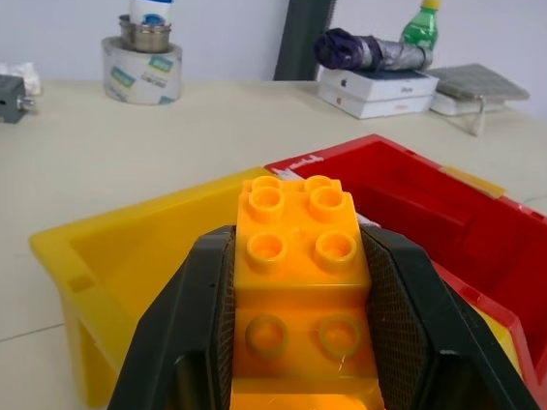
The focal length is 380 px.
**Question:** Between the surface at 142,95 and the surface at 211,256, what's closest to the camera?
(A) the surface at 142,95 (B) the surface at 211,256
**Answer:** (B) the surface at 211,256

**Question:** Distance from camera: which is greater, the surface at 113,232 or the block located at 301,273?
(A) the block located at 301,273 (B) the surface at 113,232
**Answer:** (B) the surface at 113,232

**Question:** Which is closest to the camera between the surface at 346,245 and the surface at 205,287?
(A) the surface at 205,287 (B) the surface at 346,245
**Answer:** (A) the surface at 205,287

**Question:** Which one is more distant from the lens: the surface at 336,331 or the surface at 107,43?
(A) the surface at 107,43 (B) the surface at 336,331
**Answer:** (A) the surface at 107,43

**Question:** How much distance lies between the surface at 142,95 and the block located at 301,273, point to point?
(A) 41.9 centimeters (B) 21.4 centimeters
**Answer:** (A) 41.9 centimeters

